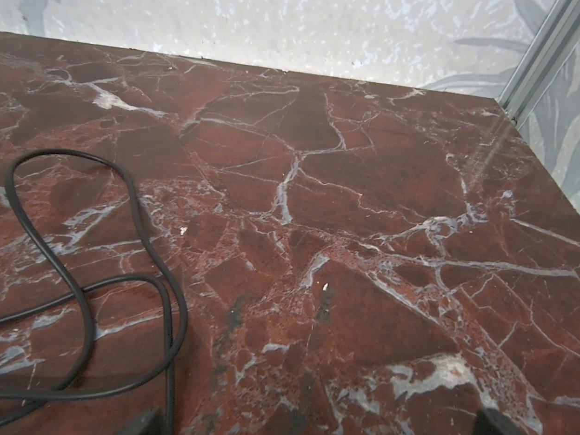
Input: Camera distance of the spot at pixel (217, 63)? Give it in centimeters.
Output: 38.1
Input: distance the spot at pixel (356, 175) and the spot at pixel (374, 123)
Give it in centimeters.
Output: 8.7
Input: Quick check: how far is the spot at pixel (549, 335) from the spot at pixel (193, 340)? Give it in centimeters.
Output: 22.5
